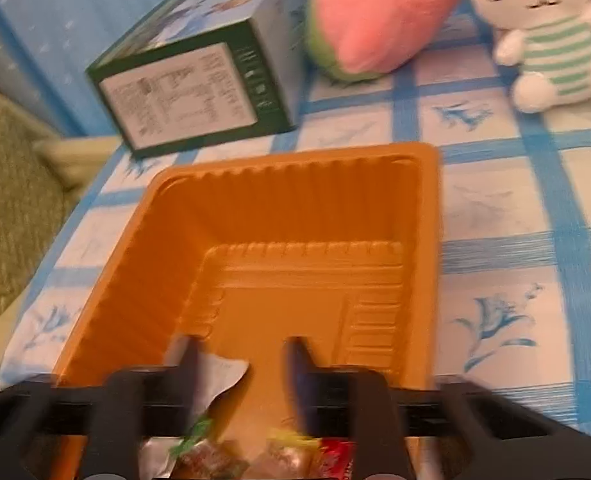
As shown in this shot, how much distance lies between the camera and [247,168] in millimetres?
335

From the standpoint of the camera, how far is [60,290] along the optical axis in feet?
1.350

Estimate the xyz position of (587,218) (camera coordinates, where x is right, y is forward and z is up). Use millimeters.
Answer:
(208, 296, 14)

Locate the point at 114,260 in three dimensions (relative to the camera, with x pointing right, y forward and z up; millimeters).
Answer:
(-123, 312, -14)

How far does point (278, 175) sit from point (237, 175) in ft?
0.102

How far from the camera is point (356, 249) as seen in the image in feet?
1.116

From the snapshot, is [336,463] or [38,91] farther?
[38,91]

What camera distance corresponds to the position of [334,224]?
0.340m

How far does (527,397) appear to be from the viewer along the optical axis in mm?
234

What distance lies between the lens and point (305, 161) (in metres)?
0.319

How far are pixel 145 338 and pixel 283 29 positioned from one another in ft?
1.121

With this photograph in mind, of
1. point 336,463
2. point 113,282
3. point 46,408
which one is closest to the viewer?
point 46,408

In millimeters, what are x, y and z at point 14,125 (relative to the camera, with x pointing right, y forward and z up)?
(-708, 1048, 293)

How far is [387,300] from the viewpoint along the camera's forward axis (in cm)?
30.4

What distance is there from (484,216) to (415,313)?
0.146 metres

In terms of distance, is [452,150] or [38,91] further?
[38,91]

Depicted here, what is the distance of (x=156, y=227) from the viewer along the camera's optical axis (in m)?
0.344

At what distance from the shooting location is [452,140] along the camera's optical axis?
39.7 centimetres

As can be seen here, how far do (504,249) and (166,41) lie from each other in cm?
35.5

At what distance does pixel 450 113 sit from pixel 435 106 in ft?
0.064

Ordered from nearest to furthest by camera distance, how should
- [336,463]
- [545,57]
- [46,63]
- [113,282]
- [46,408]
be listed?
[46,408]
[336,463]
[113,282]
[545,57]
[46,63]

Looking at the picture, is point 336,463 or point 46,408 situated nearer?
point 46,408

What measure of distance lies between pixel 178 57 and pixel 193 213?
176 mm
